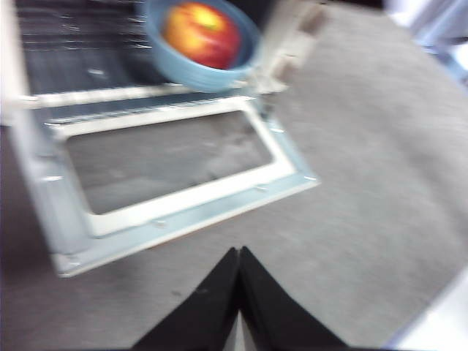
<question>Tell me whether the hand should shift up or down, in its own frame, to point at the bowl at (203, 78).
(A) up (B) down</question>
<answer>A</answer>
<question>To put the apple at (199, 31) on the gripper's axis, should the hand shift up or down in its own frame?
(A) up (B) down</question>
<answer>A</answer>
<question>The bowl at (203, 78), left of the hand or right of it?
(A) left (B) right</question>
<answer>A</answer>
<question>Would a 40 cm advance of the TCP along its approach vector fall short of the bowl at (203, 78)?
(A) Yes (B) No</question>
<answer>B</answer>
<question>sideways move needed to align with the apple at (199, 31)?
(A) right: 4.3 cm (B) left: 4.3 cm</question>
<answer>B</answer>
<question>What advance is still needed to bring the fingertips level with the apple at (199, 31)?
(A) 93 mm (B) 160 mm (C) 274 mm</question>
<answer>C</answer>
